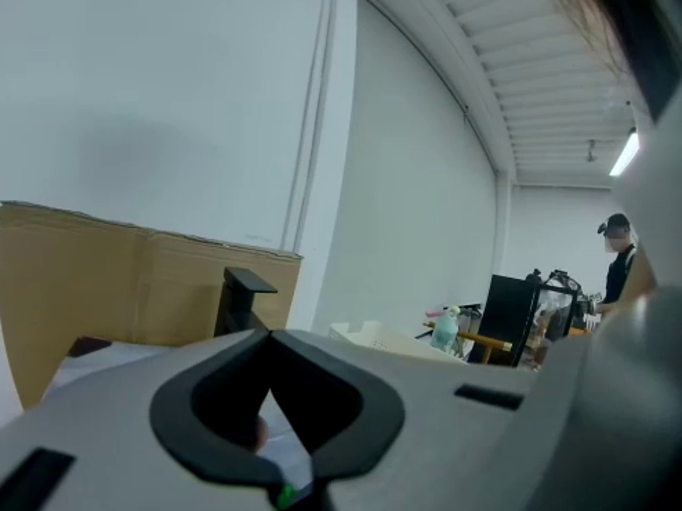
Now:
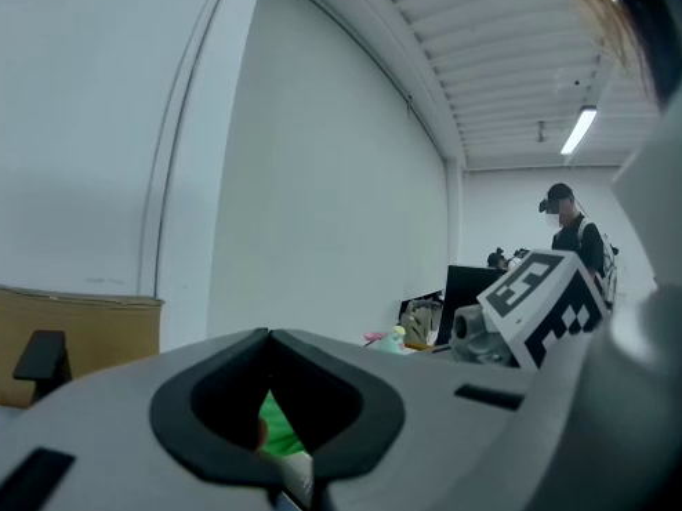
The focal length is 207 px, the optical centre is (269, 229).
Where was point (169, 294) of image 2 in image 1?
[305, 253]
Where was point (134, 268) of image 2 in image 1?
[281, 229]
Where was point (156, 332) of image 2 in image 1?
[294, 283]
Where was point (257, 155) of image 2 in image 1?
[346, 155]
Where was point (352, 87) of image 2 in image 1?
[418, 98]
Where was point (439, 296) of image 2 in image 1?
[479, 307]
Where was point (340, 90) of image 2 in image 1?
[408, 101]
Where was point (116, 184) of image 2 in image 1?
[274, 165]
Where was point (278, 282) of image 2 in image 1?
[352, 265]
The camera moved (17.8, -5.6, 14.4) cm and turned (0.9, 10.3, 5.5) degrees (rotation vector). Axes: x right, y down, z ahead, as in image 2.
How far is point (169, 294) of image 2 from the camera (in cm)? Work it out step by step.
Same point in image 1: (305, 253)
Lens distortion: too large to triangulate
Depth by eye ≈ 33.5 cm
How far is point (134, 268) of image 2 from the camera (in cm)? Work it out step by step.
Same point in image 1: (281, 229)
Lens distortion: too large to triangulate
Depth by eye ≈ 32.3 cm
